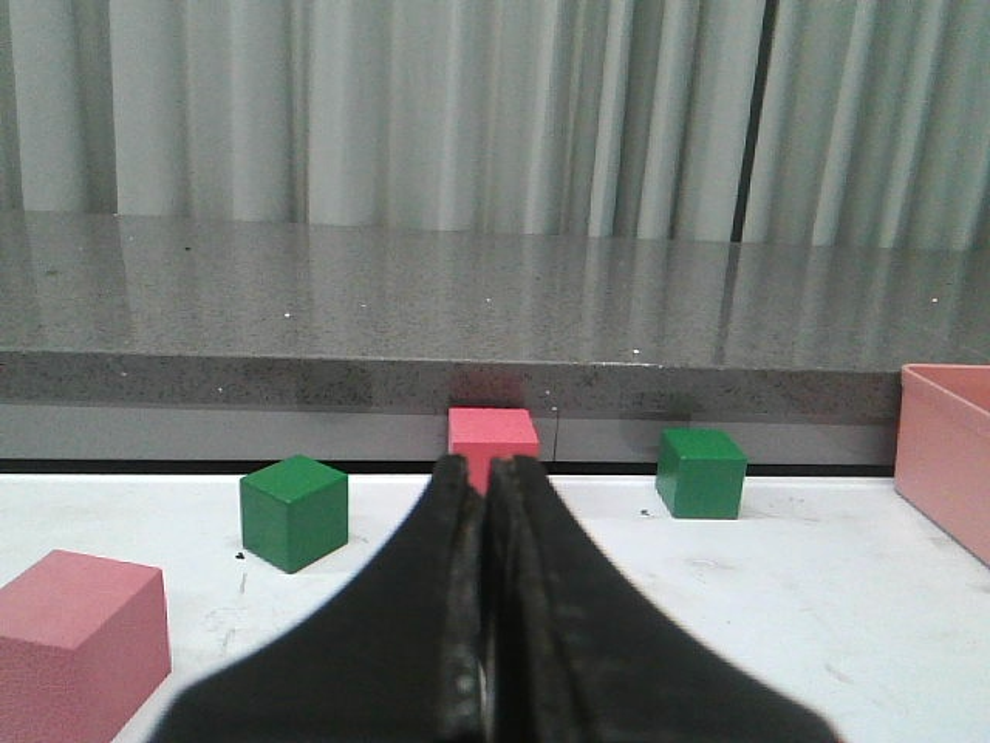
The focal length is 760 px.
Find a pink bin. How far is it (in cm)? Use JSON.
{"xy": [944, 440], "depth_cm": 54.3}
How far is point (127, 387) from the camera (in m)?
0.56
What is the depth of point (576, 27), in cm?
112.8
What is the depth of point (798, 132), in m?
1.21
